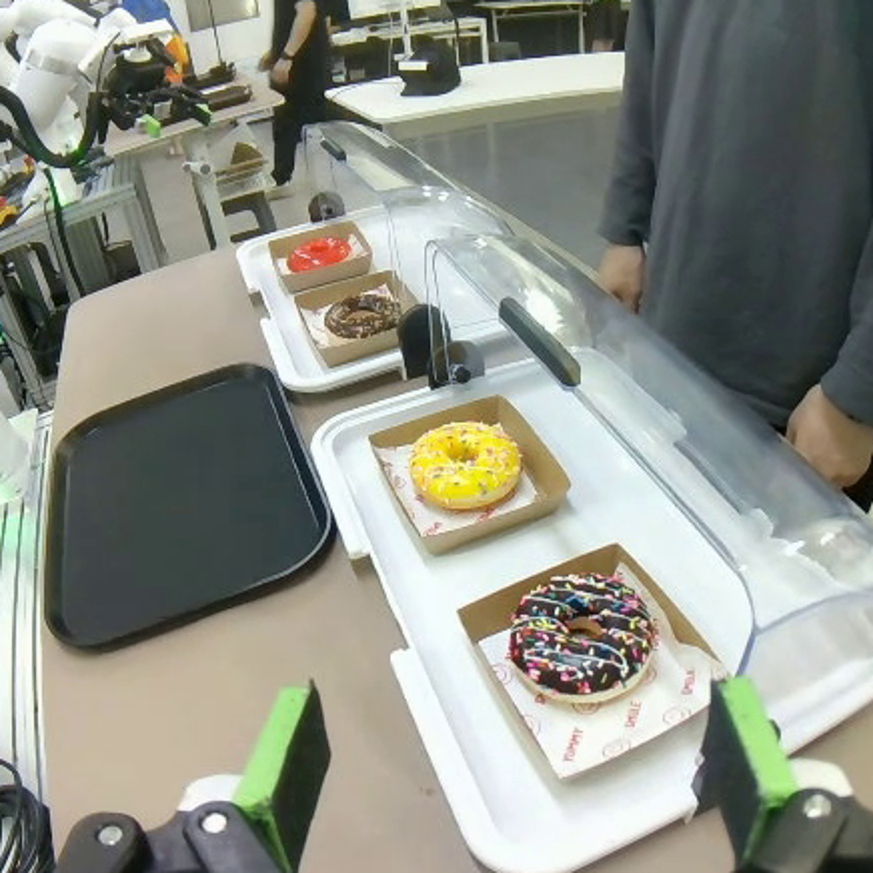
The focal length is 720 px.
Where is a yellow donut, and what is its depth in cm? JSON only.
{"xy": [467, 467], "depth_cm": 57.9}
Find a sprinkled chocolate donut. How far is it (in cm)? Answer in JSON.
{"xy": [581, 637], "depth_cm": 44.5}
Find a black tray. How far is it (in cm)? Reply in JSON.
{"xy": [191, 507], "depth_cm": 62.4}
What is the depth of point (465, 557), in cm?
54.9
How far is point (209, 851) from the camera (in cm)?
8.6
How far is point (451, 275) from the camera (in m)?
0.62
